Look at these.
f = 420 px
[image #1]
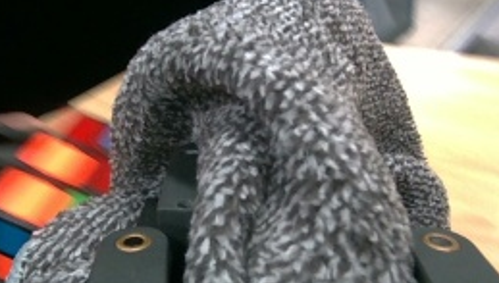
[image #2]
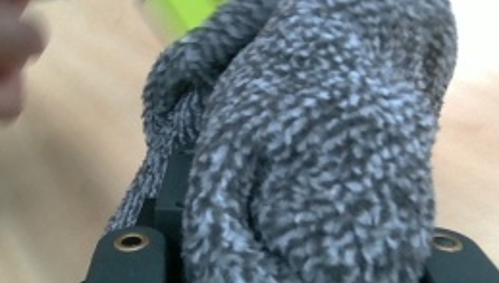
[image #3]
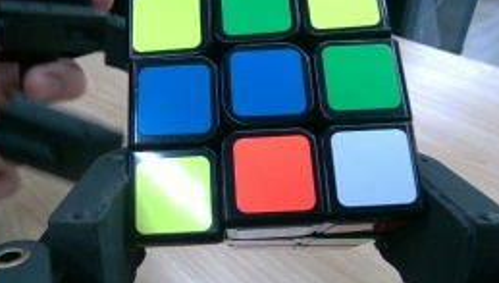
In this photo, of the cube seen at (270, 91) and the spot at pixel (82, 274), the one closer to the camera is the spot at pixel (82, 274).
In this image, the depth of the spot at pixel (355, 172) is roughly 0.086 meters.
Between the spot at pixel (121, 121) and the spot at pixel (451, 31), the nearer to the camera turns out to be the spot at pixel (121, 121).
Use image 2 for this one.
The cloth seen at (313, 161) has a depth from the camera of 0.067 meters.
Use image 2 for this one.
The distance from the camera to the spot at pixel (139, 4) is 0.411 meters.
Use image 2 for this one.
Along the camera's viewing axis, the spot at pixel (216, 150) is 0.071 meters out.
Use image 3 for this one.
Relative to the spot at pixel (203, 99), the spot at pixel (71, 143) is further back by 0.045 meters.
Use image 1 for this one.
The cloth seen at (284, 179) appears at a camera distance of 0.071 meters.
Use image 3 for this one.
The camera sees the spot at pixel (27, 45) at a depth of 0.182 meters.
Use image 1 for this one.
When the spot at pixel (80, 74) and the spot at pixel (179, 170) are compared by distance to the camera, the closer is the spot at pixel (179, 170).
